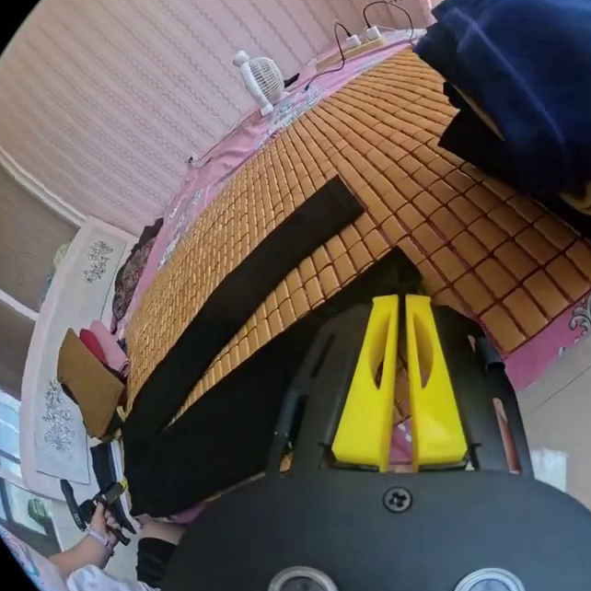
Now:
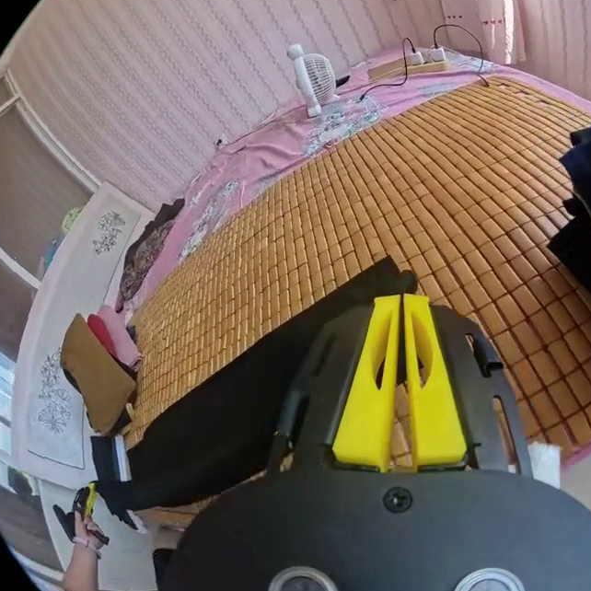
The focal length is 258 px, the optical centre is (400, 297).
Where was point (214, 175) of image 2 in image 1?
[187, 189]
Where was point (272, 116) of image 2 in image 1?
[235, 125]
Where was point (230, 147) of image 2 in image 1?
[200, 162]
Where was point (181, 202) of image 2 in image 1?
[161, 220]
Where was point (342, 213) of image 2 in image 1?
[278, 184]
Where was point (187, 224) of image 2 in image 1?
[165, 237]
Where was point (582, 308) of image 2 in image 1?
[491, 196]
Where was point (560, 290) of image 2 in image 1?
[464, 185]
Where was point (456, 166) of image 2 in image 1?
[374, 116]
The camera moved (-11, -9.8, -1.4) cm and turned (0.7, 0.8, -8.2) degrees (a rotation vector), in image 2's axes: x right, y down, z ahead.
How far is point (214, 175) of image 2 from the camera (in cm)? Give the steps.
In image 1: (187, 189)
Lens distortion: too large to triangulate
Depth by eye ~ 106.0 cm
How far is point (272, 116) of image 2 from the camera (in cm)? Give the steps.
In image 1: (235, 125)
Lens distortion: too large to triangulate
Depth by eye ~ 118.3 cm
